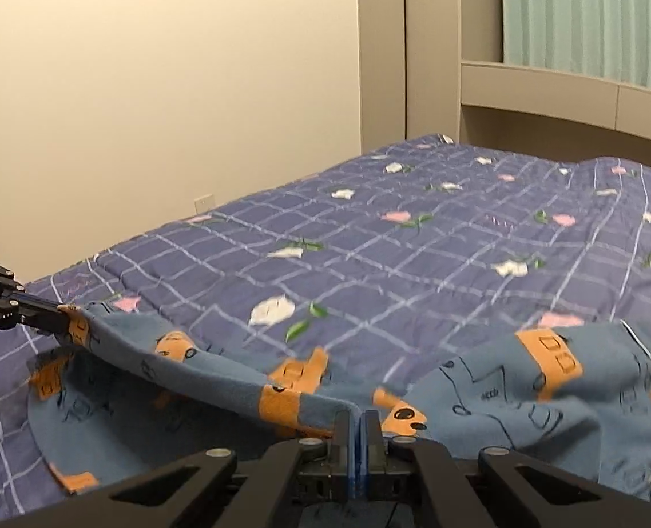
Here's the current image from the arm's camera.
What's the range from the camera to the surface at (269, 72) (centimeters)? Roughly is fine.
about 167 centimeters

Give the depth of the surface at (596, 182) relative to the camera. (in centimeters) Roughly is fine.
about 86 centimeters

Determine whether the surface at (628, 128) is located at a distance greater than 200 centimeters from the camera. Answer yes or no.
no

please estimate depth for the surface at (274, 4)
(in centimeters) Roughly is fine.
about 157 centimeters

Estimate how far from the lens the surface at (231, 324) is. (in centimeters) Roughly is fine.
about 41 centimeters

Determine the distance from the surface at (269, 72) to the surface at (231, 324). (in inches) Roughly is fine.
about 61 inches

